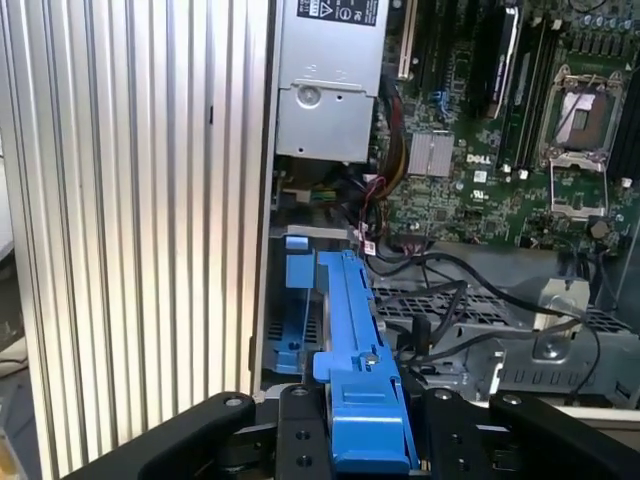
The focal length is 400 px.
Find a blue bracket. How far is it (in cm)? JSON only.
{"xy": [372, 439], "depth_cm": 10.1}
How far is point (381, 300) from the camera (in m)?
0.432
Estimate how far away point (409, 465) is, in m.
0.101
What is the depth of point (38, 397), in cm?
51.6
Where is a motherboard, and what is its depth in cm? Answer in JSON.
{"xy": [538, 162], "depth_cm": 42.8}
